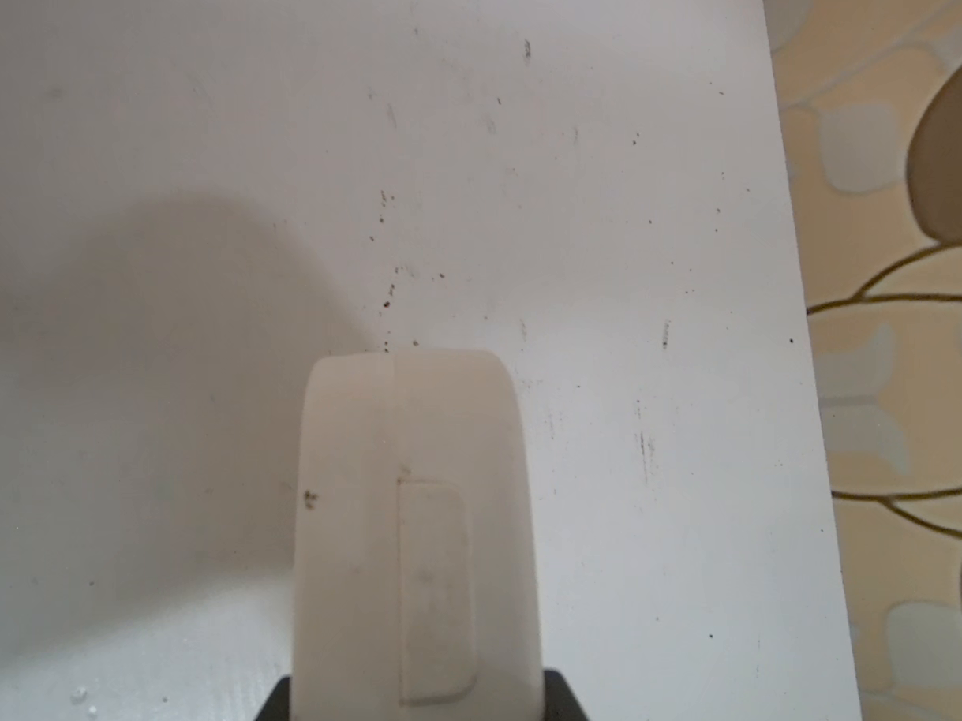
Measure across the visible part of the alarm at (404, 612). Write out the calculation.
Actual size: about 3.7 cm
Endpoints: (294, 613), (537, 611)
Apparent size = sqrt((537 - 294)^2 + (613 - 611)^2) = 243 px
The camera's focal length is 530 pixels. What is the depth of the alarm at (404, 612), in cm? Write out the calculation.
Depth = focal length * actual size / apparent size = 530 * 3.7 / 243 = 8.1 cm
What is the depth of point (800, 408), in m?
0.392
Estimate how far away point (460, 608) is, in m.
0.080
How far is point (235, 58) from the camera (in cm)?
17.4
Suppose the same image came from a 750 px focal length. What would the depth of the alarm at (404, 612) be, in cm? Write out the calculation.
Depth = focal length * actual size / apparent size = 750 * 3.7 / 243 = 11.4 cm
